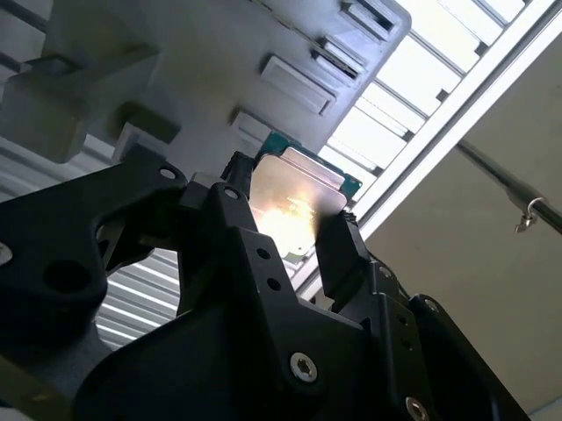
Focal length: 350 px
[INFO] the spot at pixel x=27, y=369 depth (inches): 2.1
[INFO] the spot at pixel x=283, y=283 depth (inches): 3.1
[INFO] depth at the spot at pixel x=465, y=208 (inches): 50.5
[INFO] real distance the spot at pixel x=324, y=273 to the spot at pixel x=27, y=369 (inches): 4.1
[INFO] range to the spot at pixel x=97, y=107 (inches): 6.6
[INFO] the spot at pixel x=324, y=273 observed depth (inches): 5.5
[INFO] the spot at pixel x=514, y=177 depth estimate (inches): 18.6
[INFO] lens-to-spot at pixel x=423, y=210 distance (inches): 50.8
